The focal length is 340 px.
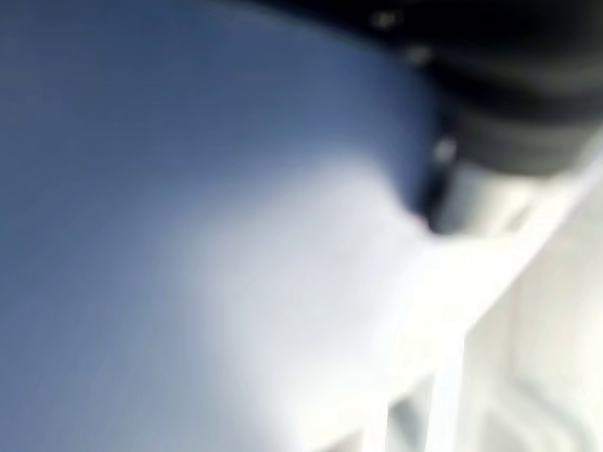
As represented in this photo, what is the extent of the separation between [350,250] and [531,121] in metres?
0.047

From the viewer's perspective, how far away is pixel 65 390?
7.7 cm

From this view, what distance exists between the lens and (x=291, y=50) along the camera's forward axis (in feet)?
0.215

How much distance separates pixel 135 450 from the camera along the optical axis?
87 mm

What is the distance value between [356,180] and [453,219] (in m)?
0.028

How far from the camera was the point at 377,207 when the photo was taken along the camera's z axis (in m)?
0.084

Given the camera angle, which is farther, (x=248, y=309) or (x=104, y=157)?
(x=248, y=309)

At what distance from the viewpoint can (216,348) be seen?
85mm

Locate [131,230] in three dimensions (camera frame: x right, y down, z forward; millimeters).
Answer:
(-34, 1, 69)

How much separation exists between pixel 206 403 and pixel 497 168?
93 mm

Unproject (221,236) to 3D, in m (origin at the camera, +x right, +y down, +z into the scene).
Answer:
(-0.018, 0.002, 0.075)

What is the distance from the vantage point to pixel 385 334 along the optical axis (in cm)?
10.3

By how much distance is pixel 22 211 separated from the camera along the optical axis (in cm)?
6.2

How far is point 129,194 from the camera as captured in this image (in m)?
0.067

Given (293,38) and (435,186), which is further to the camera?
(435,186)

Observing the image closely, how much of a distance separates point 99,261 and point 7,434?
0.047 meters

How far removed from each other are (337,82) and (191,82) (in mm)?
29

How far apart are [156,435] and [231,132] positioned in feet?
0.259

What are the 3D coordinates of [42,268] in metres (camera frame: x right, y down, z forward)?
(-0.050, 0.008, 0.067)

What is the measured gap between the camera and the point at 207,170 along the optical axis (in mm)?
69
